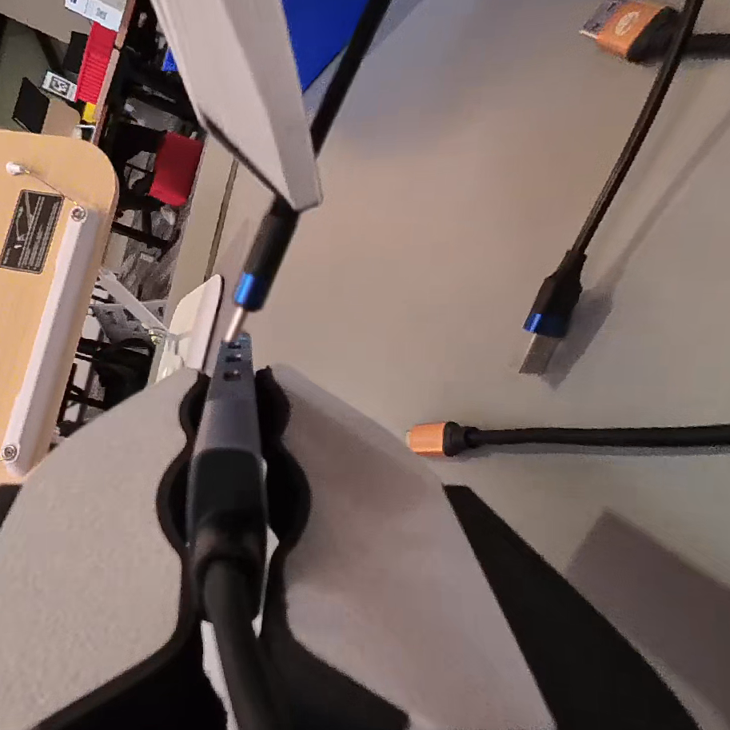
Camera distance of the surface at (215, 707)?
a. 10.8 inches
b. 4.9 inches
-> a
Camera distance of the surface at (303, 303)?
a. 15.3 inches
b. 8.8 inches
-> a
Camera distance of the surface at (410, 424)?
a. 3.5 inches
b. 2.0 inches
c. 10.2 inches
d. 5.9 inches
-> c
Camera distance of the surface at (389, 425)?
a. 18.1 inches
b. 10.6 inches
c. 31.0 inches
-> b
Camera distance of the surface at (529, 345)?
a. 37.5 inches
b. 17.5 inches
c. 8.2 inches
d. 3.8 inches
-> c
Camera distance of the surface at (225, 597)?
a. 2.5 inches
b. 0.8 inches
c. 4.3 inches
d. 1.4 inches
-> a
